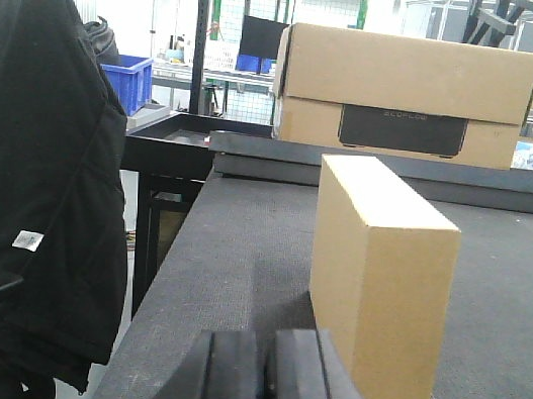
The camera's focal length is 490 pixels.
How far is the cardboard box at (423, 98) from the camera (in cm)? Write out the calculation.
Real size ≈ 49.3 cm
Opposite edges: (275, 79), (526, 112)
Apparent size = √((526 − 275)² + (112 − 79)²) = 253 px
Depth = focal length × real size ÷ apparent size = 490 × 49.3 ÷ 253 = 95.5 cm
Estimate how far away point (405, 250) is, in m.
0.29
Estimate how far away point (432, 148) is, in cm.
99.7
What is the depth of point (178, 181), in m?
1.51
